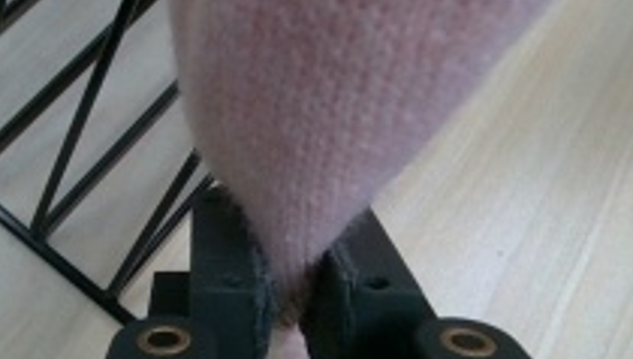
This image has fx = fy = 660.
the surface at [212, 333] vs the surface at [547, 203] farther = surface at [547, 203]
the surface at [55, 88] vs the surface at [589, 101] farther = surface at [589, 101]
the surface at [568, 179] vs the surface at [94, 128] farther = surface at [568, 179]
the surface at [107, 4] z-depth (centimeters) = 24.0
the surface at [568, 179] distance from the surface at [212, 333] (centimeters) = 22.9
